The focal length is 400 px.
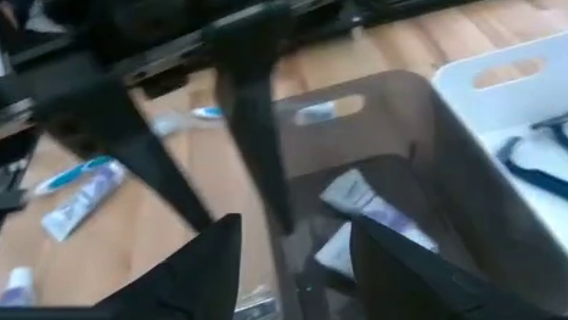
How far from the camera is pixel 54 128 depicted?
4.74 inches

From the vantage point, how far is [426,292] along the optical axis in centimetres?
6.8

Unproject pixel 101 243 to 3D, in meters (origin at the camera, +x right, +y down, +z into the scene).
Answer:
(-0.161, 0.074, 0.339)

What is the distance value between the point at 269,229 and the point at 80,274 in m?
0.163

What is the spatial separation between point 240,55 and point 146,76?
0.035 metres

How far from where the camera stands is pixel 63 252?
0.340 m

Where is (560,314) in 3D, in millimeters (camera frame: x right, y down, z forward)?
(117, 66, 171)

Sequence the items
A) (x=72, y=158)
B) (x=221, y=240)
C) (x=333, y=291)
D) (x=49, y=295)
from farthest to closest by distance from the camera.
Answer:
(x=72, y=158)
(x=49, y=295)
(x=333, y=291)
(x=221, y=240)

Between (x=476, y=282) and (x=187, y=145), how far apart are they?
36.8 cm

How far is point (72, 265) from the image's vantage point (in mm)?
328

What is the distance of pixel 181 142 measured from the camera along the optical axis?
415 mm

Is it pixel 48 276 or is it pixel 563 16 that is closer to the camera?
pixel 48 276

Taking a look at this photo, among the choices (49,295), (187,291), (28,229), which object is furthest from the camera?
(28,229)

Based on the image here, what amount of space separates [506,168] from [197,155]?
10.79 inches

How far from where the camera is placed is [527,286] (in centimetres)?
21.7

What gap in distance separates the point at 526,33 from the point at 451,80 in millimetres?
210

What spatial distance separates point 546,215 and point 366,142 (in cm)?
13.9

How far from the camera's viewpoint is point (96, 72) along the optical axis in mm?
117

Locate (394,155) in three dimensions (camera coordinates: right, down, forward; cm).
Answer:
(9.5, -0.4, 34.6)

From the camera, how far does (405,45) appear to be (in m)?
0.463

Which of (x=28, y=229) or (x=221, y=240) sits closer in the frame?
(x=221, y=240)

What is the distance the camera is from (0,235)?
36.7cm
